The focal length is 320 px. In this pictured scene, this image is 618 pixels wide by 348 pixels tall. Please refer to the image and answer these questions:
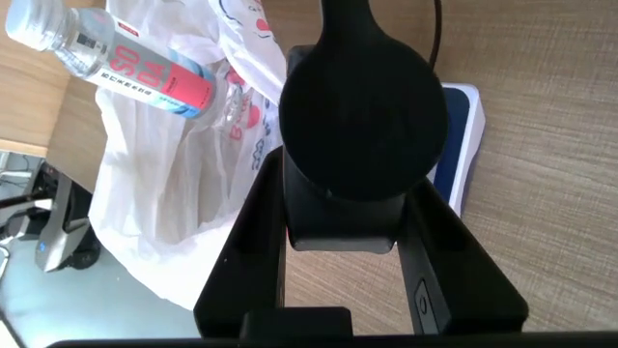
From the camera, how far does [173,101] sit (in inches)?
11.92

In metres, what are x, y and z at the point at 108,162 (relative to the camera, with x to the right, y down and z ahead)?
(-0.244, -0.010, 0.381)

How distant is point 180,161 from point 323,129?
359mm

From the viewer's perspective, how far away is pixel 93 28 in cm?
23.4

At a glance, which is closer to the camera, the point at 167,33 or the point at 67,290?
the point at 167,33

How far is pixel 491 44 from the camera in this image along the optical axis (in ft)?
0.817

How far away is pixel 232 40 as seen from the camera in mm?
227

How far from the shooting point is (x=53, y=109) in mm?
588

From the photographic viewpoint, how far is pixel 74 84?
582mm

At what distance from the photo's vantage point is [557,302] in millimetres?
197

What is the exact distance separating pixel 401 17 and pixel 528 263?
23.1cm

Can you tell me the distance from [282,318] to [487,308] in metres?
0.045

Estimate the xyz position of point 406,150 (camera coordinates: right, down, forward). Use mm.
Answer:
(21, -4, 67)

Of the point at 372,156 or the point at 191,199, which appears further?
the point at 191,199

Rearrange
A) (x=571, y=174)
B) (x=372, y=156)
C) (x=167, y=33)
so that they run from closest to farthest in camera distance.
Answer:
(x=372, y=156) < (x=571, y=174) < (x=167, y=33)

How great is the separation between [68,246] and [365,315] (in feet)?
5.265

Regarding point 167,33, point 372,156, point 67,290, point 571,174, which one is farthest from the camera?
point 67,290

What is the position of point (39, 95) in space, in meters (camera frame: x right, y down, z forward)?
(-0.490, -0.138, 0.566)

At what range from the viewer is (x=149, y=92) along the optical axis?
0.922ft

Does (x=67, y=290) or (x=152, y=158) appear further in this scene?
(x=67, y=290)

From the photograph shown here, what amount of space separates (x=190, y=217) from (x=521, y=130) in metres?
0.341

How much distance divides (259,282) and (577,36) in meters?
0.279

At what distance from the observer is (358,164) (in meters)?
0.067
